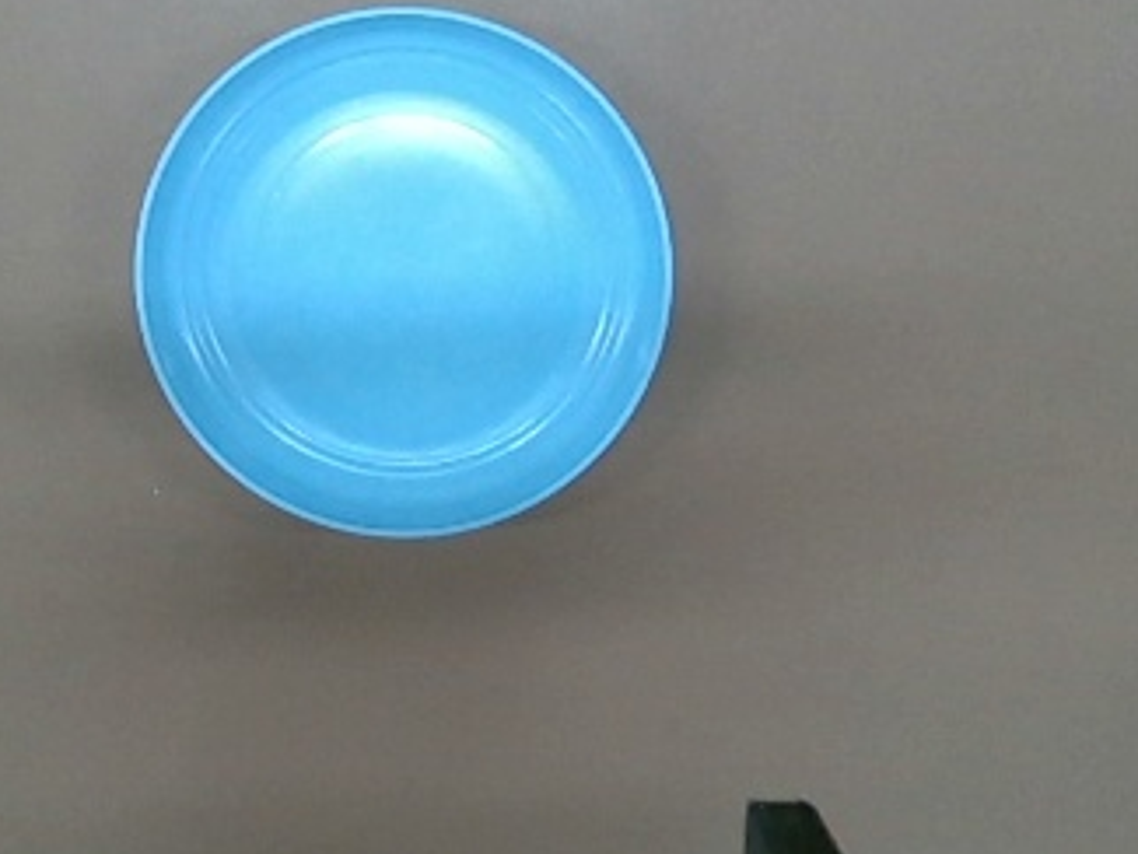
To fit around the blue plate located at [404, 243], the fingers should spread 0.197 m.
